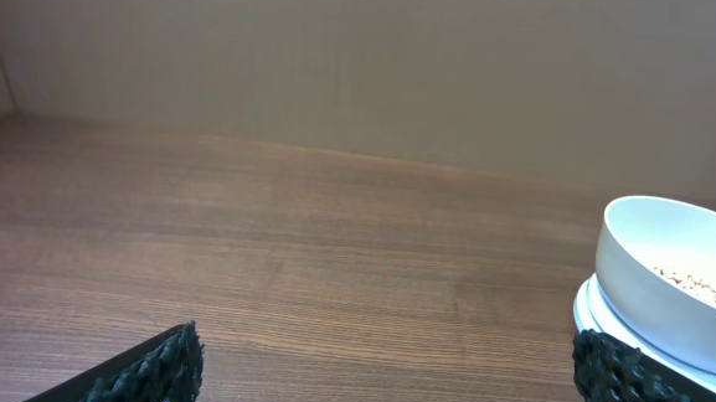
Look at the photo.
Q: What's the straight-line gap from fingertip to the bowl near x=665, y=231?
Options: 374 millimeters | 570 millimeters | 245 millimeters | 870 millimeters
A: 374 millimeters
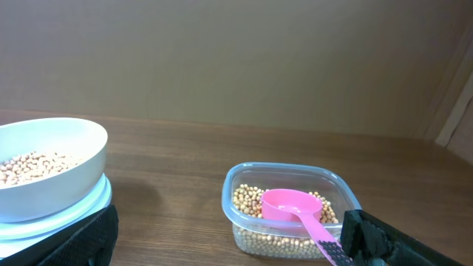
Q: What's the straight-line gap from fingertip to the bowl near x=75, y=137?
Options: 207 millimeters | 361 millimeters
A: 361 millimeters
